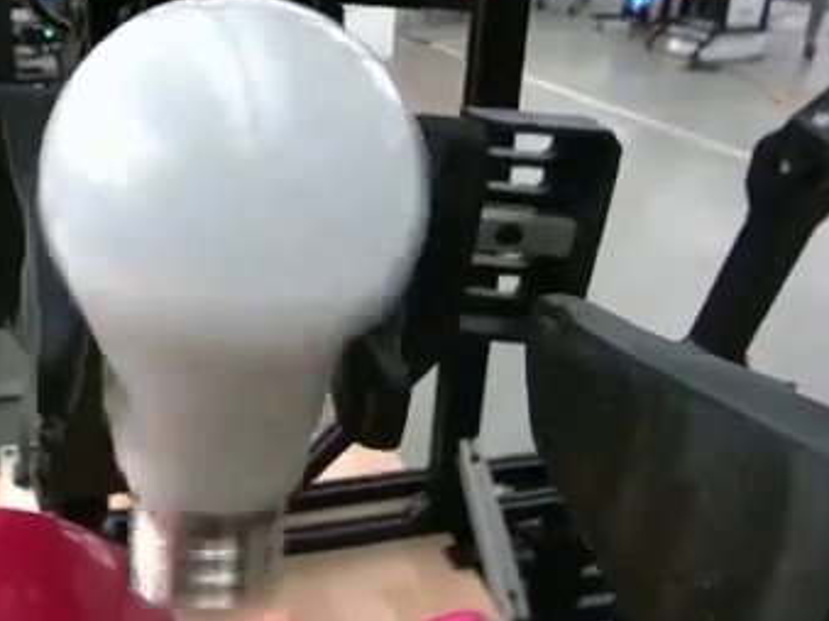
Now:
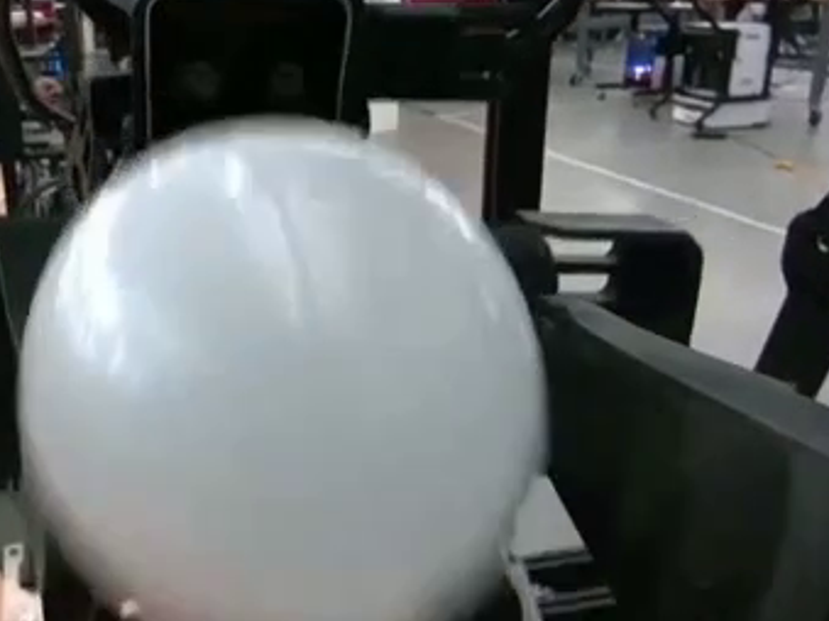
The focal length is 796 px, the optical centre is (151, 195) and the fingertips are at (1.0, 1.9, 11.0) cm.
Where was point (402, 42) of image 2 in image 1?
out of view
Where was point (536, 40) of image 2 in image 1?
out of view
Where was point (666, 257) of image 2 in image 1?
[593, 152]
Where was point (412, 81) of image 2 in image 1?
out of view
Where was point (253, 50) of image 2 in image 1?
out of view
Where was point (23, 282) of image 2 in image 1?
[27, 141]
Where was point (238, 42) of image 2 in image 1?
out of view
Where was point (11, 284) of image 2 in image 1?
[15, 147]
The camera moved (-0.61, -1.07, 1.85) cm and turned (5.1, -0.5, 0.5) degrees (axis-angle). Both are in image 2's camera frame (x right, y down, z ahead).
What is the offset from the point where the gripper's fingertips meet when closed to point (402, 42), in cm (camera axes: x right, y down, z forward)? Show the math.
Match in image 1: out of view, so can't triangulate
Estimated depth ≈ 18.3 cm
Right of the camera = (x − centre x) × depth / focal length = (402 − 151) × 18.3 / 796 = 5.8 cm
Down from the camera = (y − centre y) × depth / focal length = (42 − 195) × 18.3 / 796 = -3.5 cm
From the fingertips = (right, down, depth) − fingertips = (5.8, -3.5, 18.3) − (1.0, 1.9, 11.0) = (4.8, -5.4, 7.3) cm
Would closing now pinch that exact spot? no
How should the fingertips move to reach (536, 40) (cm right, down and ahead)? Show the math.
Match in image 1: out of view, so can't triangulate
Estimated depth ≈ 18.5 cm
Right of the camera = (x − centre x) × depth / focal length = (536 − 151) × 18.5 / 796 = 8.9 cm
Down from the camera = (y − centre y) × depth / focal length = (40 − 195) × 18.5 / 796 = -3.6 cm
From the fingertips = (right, down, depth) − fingertips = (8.9, -3.6, 18.5) − (1.0, 1.9, 11.0) = (7.9, -5.5, 7.5) cm
Would closing now pinch that exact spot? no
